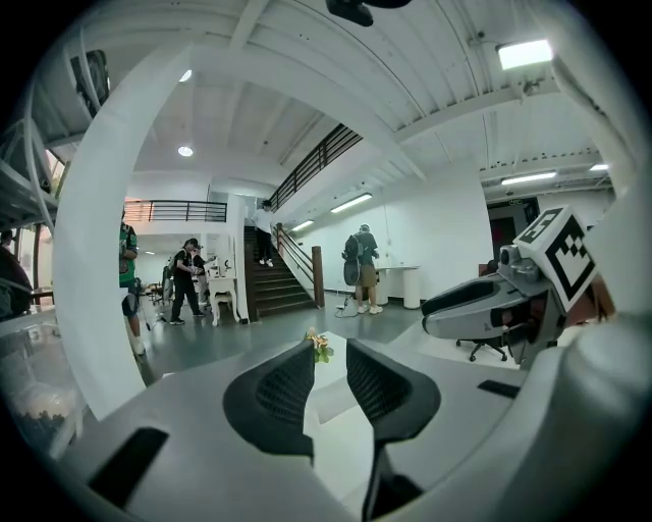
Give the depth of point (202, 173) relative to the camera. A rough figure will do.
459 centimeters
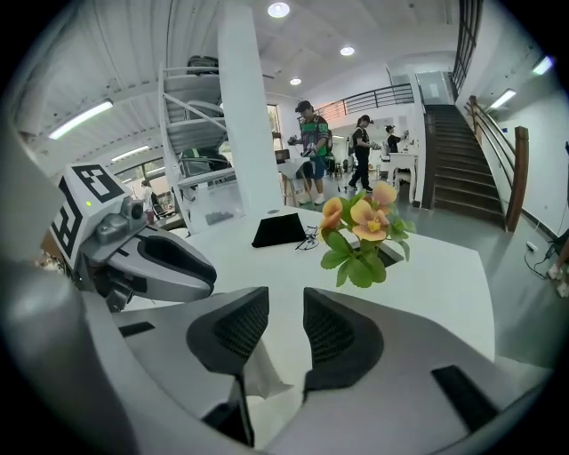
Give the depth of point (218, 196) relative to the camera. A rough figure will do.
103 centimeters
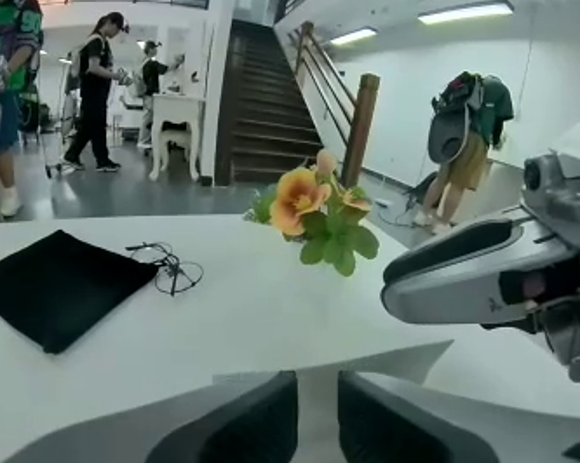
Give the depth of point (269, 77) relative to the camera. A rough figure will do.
360 centimeters
